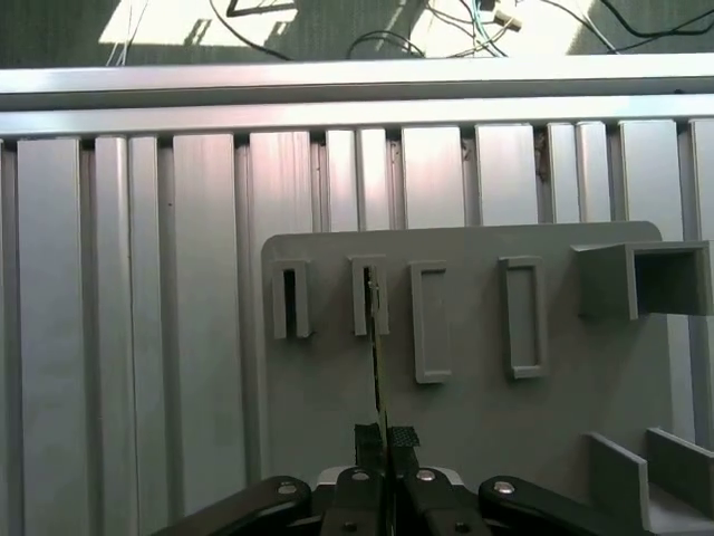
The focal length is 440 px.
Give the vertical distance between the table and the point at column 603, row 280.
2.9 cm
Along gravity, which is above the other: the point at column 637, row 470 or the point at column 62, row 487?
the point at column 637, row 470
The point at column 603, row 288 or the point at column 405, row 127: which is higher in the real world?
the point at column 603, row 288
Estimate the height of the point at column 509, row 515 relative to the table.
12.9 cm
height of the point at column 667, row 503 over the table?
2.8 cm
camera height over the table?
22.9 cm
